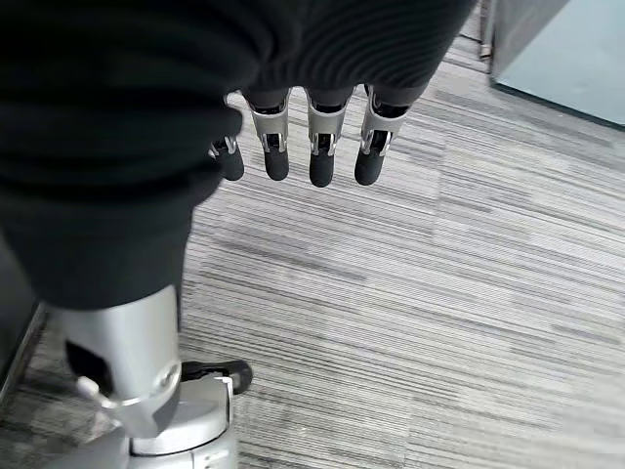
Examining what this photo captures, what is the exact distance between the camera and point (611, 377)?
60.0 centimetres

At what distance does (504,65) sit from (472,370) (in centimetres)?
69.1

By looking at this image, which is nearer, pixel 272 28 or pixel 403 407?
pixel 272 28

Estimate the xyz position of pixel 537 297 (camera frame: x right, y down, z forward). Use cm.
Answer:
(48.6, 9.7, 62.8)

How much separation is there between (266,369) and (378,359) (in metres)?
0.204

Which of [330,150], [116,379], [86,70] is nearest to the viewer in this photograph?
[86,70]

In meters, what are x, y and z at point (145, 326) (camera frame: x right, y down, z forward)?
(-0.037, 0.019, 0.075)

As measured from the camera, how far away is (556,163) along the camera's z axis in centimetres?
72.3

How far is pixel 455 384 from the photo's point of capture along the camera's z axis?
0.565 metres

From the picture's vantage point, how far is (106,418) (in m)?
0.515

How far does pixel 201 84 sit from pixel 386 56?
4.5 cm

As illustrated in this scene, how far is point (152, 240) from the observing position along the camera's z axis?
2.76 inches

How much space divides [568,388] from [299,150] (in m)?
0.706

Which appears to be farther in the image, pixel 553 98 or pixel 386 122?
pixel 553 98

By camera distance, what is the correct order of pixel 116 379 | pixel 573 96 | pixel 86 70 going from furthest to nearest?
pixel 573 96 → pixel 116 379 → pixel 86 70

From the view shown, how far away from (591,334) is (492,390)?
25.4 cm

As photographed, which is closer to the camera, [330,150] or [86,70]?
[86,70]

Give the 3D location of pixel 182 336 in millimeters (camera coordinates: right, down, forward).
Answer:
(-207, 156, 555)

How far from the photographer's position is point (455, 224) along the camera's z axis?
65.4 centimetres

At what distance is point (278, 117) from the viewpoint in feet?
0.471

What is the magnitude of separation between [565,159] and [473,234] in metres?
0.329

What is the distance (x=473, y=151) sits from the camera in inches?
27.90

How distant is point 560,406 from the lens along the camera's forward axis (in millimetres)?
574
